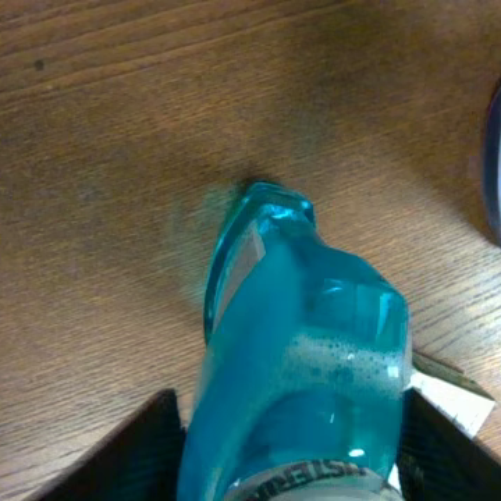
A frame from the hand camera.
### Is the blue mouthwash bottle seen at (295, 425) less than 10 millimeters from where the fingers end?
No.

